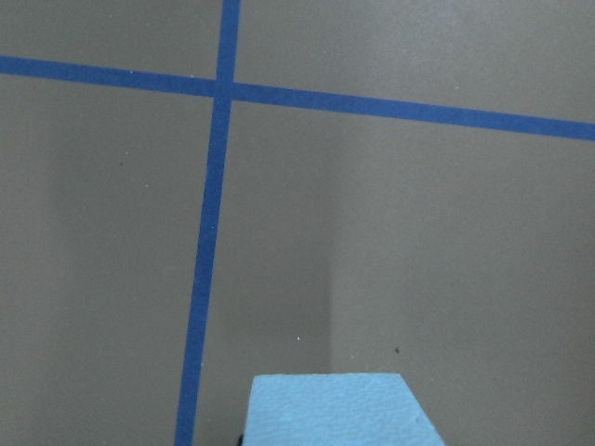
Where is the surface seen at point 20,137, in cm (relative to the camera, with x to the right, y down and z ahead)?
(-15.3, -4.7, 23.6)

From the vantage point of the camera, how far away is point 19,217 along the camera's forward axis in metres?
0.24

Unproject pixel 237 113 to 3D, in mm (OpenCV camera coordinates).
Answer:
(-34, -60, 240)

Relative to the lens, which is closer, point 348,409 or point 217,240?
point 348,409

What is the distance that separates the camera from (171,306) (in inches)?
9.40

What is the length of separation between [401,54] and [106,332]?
227mm

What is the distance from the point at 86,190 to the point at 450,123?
0.680ft

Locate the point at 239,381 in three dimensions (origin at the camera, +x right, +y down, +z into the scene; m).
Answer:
(-0.033, 0.090, 0.240)

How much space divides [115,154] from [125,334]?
10.0 centimetres

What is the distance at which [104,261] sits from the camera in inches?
9.36

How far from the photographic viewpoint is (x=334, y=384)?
16.0 centimetres

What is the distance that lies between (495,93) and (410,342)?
150 mm

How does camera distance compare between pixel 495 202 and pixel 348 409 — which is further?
pixel 495 202

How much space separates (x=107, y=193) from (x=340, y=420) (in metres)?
0.17

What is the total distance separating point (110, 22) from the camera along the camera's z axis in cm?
23.8

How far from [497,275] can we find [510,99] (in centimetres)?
10.1

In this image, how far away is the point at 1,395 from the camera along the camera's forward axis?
0.24m

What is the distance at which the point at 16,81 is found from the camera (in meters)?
0.24

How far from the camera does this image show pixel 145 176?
0.782 ft

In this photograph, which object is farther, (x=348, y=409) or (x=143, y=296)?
(x=143, y=296)

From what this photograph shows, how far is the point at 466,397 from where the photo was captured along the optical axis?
244 mm
